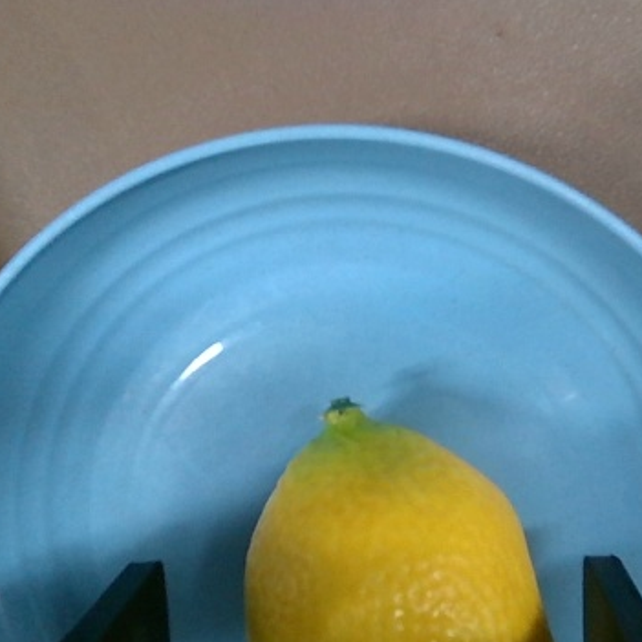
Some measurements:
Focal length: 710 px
Shift needed to aim at the blue plate near (74, 399), excluding any forward motion? No need to be exact. Left 71mm, then up 38mm
What's the approach-axis offset to the blue plate near (74, 399) from the fingertips? No need to be exact. 7mm
